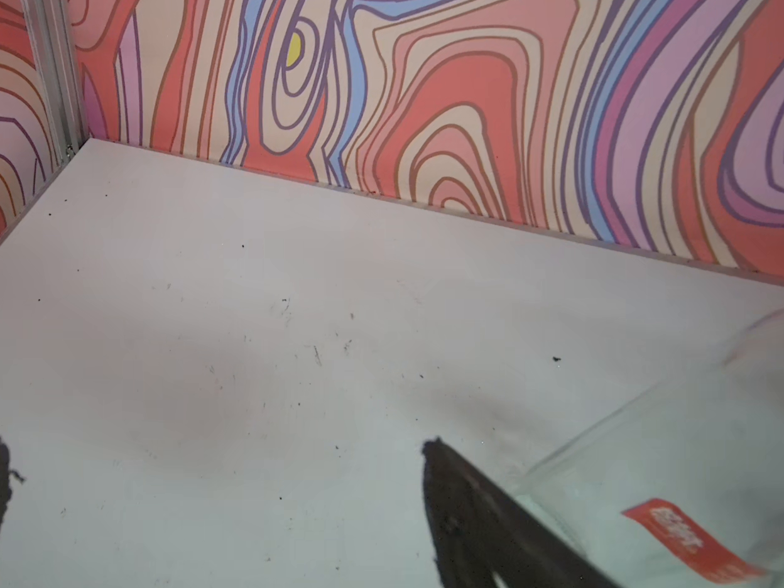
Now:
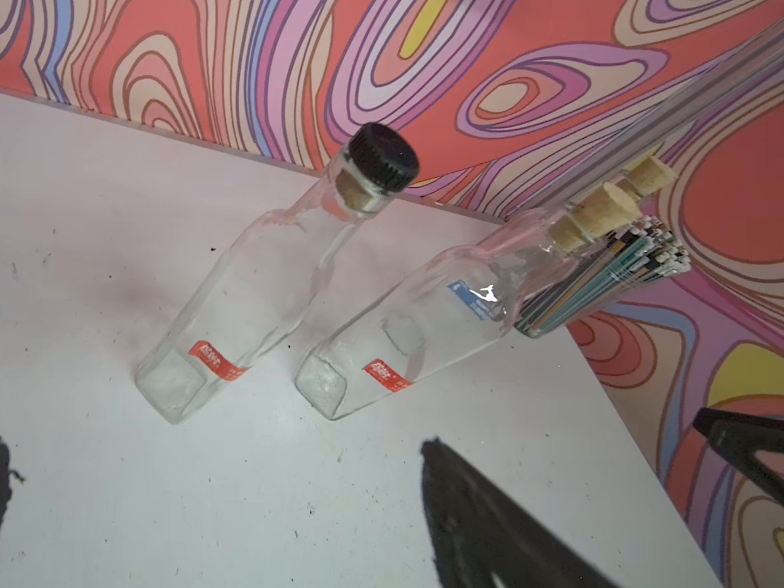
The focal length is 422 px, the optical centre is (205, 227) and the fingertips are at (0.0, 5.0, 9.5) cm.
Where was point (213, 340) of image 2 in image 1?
[683, 506]
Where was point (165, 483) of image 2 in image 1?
out of view
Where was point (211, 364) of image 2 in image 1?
[675, 543]
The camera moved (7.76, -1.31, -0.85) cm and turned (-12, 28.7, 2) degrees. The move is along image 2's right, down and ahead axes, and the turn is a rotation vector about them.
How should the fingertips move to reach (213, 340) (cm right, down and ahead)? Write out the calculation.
Same point in image 1: (683, 506)
Lens distortion: small
With the camera's turn undone = (683, 506) rotated by (12, -28.7, -2) degrees = (343, 326)
Shift in x = 343 - 213 = 130 px
Pixels from centre = 343 - 205 = 138 px
Depth = (focal length × move right - pixels from centre × move ahead) / shift = (422 × 7.76 - 138 × (-0.85)) / 130 = (3274.72 - (-117.3)) / 130 = 3392.02 / 130 = 26.1 cm
Right of the camera ≈ 0.5 cm
Down from the camera ≈ 6.6 cm
From the fingertips = (right, down, depth) - fingertips = (0.5, 6.6, 26.1) - (0.0, 5.0, 9.5) = (0.5, 1.6, 16.6) cm
Would the fingertips close on that exact spot? no
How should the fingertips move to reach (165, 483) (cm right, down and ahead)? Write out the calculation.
Same point in image 1: out of view, so can't triangulate
Depth ≈ 31.5 cm
Right of the camera ≈ -3.0 cm
Down from the camera ≈ 17.9 cm
From the fingertips = (right, down, depth) - fingertips = (-3.0, 17.9, 31.5) - (0.0, 5.0, 9.5) = (-3.0, 12.9, 22.0) cm
Would the fingertips close on that exact spot? no
